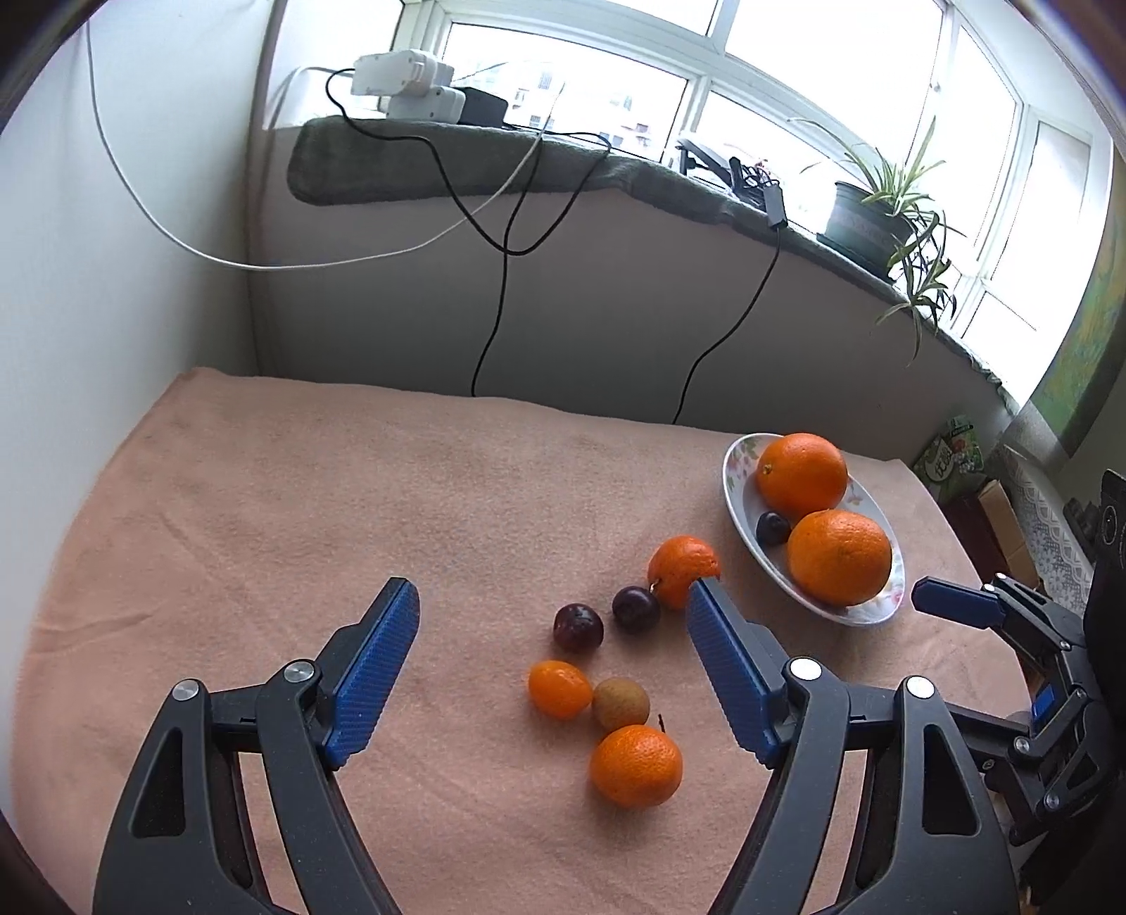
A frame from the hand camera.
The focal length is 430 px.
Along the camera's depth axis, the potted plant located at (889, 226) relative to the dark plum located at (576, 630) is farther.
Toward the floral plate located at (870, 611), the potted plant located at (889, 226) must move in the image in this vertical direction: down.
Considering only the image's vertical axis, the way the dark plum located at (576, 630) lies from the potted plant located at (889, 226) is down.
